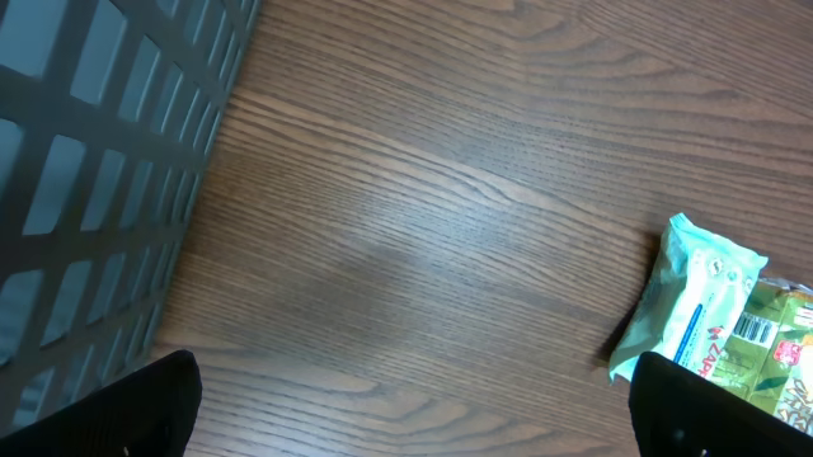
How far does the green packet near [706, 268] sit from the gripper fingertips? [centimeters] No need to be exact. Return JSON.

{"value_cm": 27}

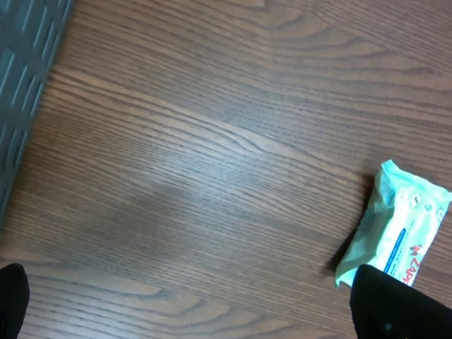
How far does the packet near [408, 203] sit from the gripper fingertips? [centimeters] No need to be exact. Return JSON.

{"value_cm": 27}

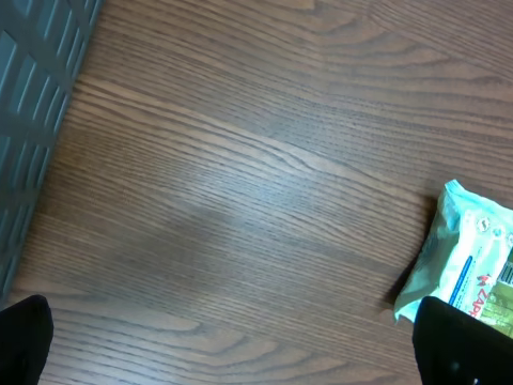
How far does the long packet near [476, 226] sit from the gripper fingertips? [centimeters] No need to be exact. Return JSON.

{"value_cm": 27}

